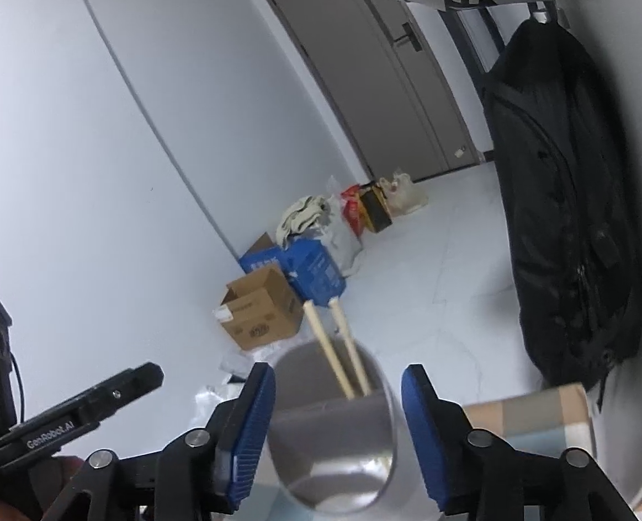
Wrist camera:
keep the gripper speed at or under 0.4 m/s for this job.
Say the depth of the cup located at <346, 452>. A rough figure will do. Answer: 24cm.
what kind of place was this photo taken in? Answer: it's an indoor space with white walls, a pale shiny floor and a grey door.
i need the depth for the point at <477, 300>
A rough figure will do. Answer: 106cm.
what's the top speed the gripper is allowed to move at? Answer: 0.4 m/s
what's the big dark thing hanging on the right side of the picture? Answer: a black backpack or bag
If I'm looking through this camera, how far away is the point at <205, 53>? A rough figure will do. Answer: 154cm.
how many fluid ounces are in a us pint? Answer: there are 16 fluid ounces in a us pint.
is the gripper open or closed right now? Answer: it's open
